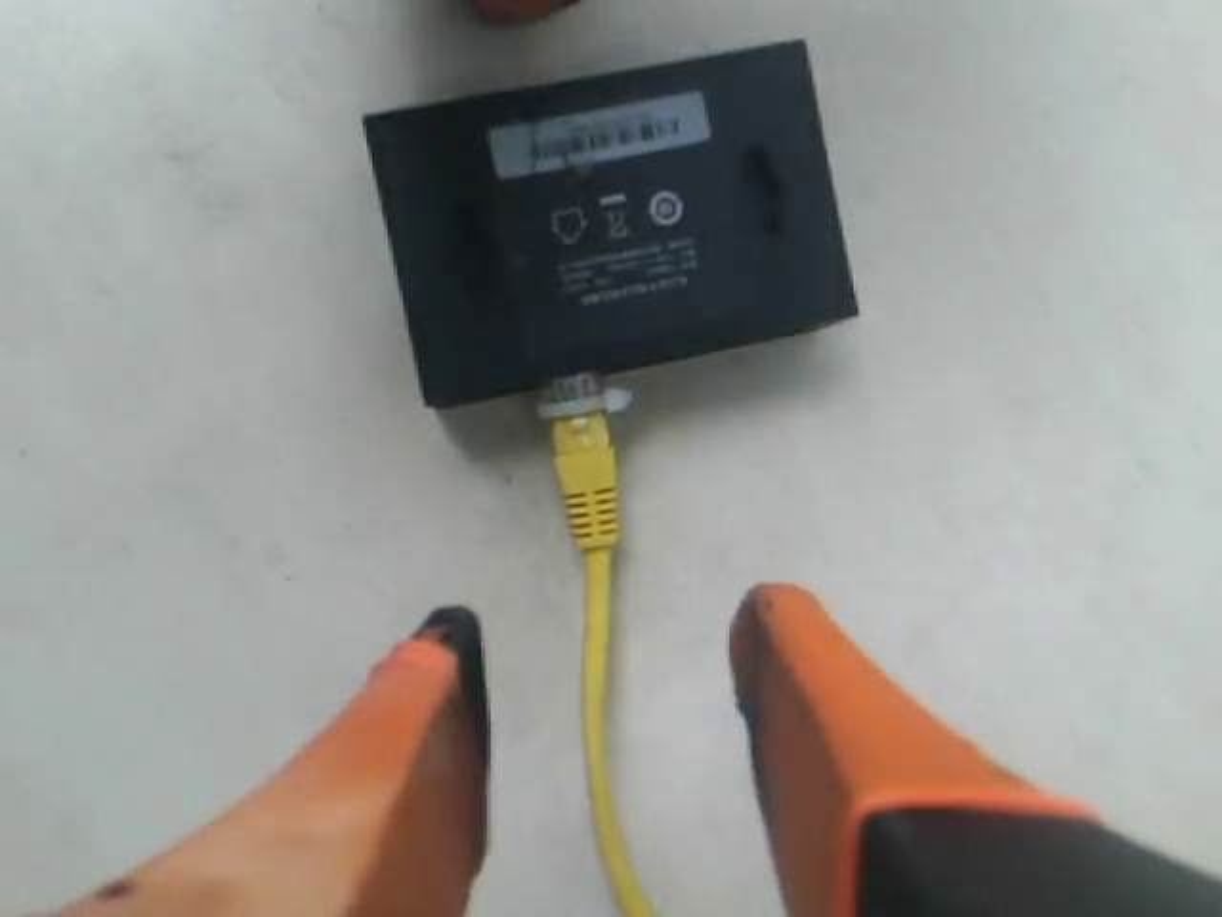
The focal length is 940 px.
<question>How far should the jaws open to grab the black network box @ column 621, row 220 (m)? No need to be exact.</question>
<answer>Roughly 0.05 m.</answer>
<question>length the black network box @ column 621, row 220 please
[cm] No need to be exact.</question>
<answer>8 cm.</answer>
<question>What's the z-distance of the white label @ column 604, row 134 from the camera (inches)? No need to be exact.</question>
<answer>The depth is 7 in.</answer>
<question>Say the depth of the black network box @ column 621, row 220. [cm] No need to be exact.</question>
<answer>Estimated at 17 cm.</answer>
